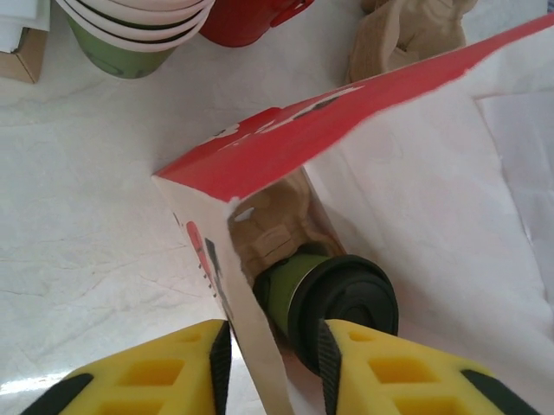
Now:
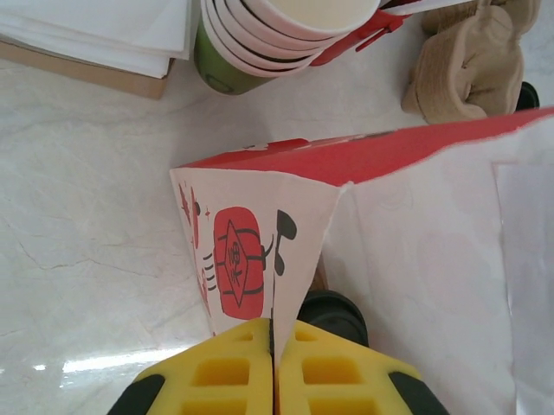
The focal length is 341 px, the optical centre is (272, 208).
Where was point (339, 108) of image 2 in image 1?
[267, 95]
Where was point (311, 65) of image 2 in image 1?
[230, 46]
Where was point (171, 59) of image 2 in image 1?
[25, 29]
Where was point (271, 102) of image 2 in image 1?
[183, 88]
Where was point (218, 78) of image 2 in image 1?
[97, 56]
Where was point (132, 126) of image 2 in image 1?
[0, 115]
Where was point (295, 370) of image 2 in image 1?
on the gripper
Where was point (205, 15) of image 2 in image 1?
out of view
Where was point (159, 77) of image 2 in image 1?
[8, 51]
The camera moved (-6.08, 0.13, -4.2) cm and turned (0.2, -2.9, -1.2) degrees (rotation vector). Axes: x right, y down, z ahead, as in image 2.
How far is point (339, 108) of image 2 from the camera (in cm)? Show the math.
In image 1: (267, 95)
Lens distortion: small
With the camera's turn undone = (267, 95) rotated by (-0.2, 2.9, 1.2) degrees = (287, 96)
Shift in x = 287 - 339 = -52 px
Pixels from centre = 287 - 272 = 15 px
Depth = (focal length * move right - pixels from centre * move ahead) / shift = (341 * (-6.08) - 15 * (-4.2)) / (-52) = (-2073.28 - (-63)) / (-52) = -2010.28 / (-52) = 38.7 cm
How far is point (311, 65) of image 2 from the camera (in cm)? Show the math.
In image 1: (230, 46)
Lens distortion: small
With the camera's turn undone = (230, 46) rotated by (-0.2, 2.9, 1.2) degrees = (251, 48)
Shift in x = 251 - 311 = -60 px
Pixels from centre = 251 - 272 = -21 px
Depth = (focal length * move right - pixels from centre * move ahead) / shift = (341 * (-6.08) - (-21) * (-4.2)) / (-60) = (-2073.28 - 88.2) / (-60) = -2161.48 / (-60) = 36.0 cm
